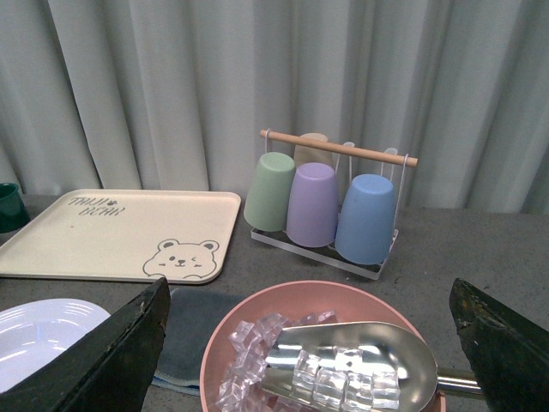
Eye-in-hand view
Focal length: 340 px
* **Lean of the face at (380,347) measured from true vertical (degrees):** 56
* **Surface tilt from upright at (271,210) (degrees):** 5
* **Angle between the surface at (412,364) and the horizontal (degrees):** 57
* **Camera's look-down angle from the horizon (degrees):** 30
